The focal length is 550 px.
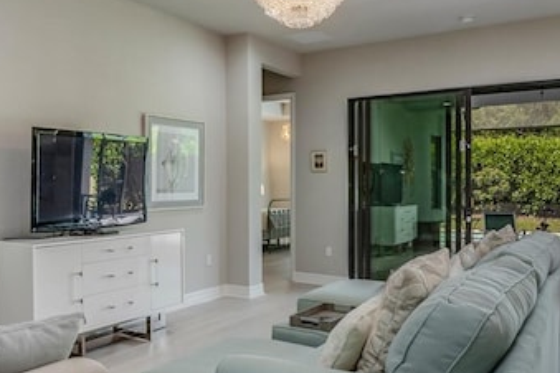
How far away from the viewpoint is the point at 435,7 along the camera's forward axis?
5.20 metres

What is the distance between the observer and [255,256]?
5973 mm

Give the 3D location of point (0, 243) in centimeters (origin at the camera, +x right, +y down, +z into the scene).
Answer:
(-188, 38, 355)

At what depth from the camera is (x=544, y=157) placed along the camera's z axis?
9513 mm

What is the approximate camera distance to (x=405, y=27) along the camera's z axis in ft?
19.2

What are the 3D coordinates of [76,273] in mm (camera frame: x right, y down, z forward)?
(-1393, 593, 3670)

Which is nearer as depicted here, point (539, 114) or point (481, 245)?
point (481, 245)

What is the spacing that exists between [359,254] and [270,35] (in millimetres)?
2764

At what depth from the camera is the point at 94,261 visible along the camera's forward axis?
382cm

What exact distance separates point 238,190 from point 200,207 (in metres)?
0.50

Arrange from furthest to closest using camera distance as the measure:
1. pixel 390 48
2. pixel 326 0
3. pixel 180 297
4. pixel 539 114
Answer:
pixel 539 114 > pixel 390 48 > pixel 180 297 > pixel 326 0

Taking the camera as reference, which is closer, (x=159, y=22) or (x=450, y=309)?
(x=450, y=309)

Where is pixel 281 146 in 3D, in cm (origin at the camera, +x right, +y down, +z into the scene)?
(1, -83, 1124)

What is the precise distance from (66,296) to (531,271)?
2.79 metres

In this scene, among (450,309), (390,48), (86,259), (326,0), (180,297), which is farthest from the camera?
(390,48)

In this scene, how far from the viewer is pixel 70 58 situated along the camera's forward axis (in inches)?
165

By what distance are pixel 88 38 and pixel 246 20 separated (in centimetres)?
168

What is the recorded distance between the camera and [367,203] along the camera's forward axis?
265 inches

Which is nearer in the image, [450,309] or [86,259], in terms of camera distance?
[450,309]

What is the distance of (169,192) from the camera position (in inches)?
205

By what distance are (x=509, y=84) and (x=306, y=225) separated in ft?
9.01

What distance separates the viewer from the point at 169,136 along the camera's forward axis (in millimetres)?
5173

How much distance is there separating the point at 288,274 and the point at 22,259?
14.6ft
